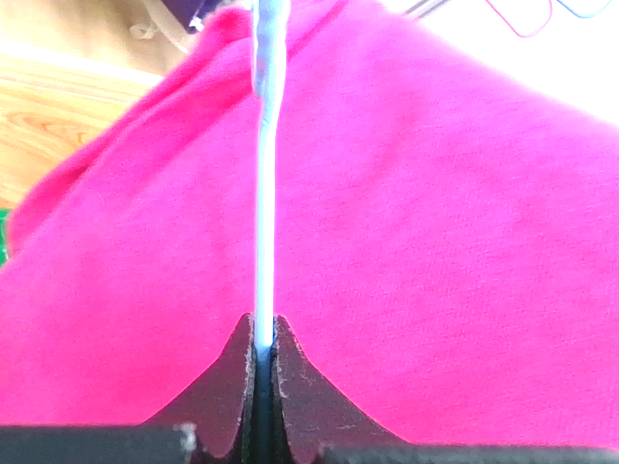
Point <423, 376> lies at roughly 15.8 centimetres from the camera.
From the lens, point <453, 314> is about 16.1 centimetres away.
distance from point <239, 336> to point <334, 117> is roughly 10.4 centimetres
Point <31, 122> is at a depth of 55.8 centimetres.
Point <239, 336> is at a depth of 12.1 centimetres.
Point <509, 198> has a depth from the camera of 16.9 centimetres.
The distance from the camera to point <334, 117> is 19.8 centimetres.
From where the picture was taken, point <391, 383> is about 16.0 centimetres away.
